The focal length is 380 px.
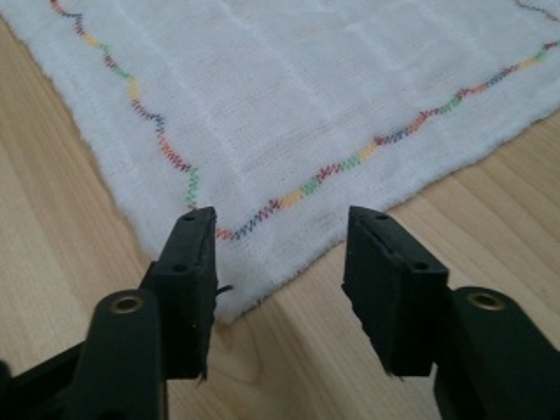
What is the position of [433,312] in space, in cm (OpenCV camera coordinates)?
(2.9, 1.9, 7.4)

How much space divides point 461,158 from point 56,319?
175 millimetres

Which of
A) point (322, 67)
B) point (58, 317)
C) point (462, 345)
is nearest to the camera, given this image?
point (462, 345)

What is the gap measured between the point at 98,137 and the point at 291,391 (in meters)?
0.129

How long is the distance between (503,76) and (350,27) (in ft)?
0.272

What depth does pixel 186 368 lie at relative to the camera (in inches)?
2.91

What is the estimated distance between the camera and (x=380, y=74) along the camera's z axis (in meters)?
0.198

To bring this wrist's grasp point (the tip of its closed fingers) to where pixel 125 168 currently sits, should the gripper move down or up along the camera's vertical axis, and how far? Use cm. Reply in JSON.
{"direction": "up", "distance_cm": 2.4}

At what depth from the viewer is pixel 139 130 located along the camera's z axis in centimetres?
16.6

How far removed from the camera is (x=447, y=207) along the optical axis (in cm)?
16.2

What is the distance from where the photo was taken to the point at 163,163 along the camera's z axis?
159mm

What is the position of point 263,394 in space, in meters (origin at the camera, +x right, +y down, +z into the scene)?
(-0.005, 0.058, 0.120)

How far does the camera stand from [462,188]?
0.168 metres

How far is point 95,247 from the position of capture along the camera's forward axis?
0.137 m

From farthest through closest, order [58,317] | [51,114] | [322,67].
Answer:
[322,67], [51,114], [58,317]

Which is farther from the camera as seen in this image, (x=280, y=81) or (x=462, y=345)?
(x=280, y=81)

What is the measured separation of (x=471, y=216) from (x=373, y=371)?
7.7 cm

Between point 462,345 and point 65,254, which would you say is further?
point 65,254

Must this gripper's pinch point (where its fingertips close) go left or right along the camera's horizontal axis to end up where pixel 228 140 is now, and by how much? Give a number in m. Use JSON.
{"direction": "left", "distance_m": 0.023}

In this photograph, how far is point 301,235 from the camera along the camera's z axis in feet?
0.487

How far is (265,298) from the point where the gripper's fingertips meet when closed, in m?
0.034

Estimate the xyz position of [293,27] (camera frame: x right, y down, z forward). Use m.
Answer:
(0.007, -0.100, 0.207)

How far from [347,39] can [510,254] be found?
133 mm

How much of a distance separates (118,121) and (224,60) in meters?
0.063

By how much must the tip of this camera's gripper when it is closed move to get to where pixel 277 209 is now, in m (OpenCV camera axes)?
(-0.001, -0.007, 0.041)

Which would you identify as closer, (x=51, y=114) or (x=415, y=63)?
(x=51, y=114)

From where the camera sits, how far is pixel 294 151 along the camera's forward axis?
168 millimetres
